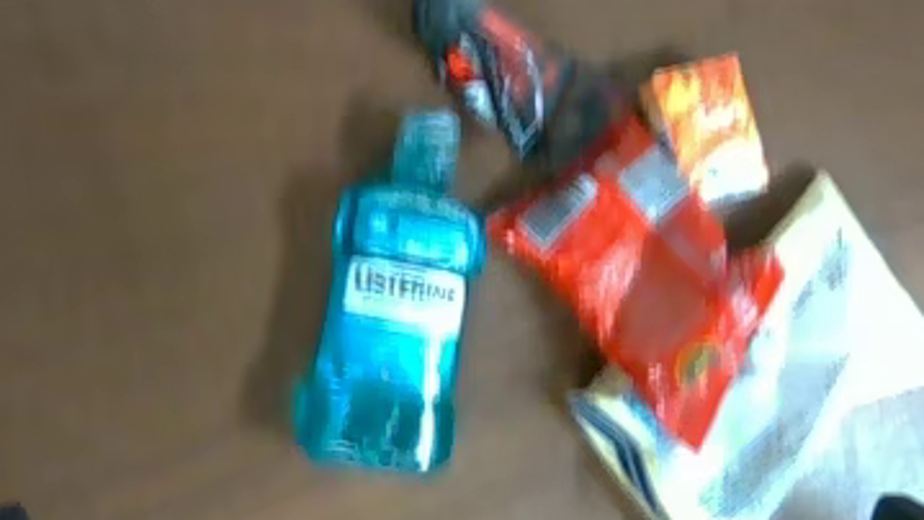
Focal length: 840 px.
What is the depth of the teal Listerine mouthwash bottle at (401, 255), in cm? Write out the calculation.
Real size ≈ 17.4 cm
Edges: (365, 464), (426, 111)
Size in pixels = √((426 - 365)² + (464 - 111)²) = 358 px
Depth = focal length · real size / size in pixels = 840 · 17.4 / 358 = 40.8 cm
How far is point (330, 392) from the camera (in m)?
0.392
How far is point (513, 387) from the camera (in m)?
0.451
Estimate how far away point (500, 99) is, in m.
0.442
